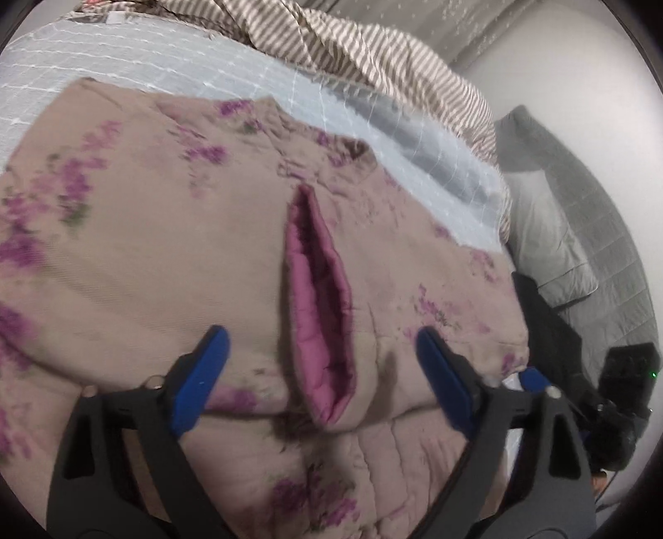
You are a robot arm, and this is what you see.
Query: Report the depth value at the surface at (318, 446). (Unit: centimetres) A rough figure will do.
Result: It's roughly 13 centimetres from the lens.
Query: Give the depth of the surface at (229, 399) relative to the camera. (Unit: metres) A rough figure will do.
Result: 0.10 metres, roughly.
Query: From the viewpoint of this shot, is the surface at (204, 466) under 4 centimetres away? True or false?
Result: False
